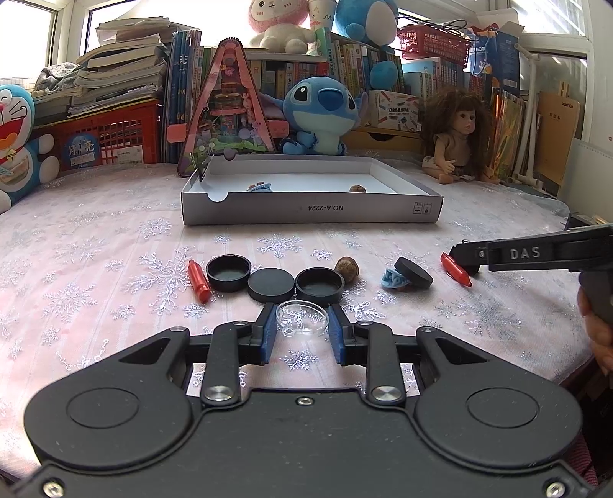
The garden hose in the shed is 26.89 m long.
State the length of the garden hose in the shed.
26.89 m
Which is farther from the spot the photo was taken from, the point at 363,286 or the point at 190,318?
point at 363,286
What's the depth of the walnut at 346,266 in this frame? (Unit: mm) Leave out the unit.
207
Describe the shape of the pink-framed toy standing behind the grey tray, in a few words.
A tall triangle
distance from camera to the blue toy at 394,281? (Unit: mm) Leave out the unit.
203
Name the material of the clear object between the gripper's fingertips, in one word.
Glass
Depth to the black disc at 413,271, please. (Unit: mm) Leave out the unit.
199
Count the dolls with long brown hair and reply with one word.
One
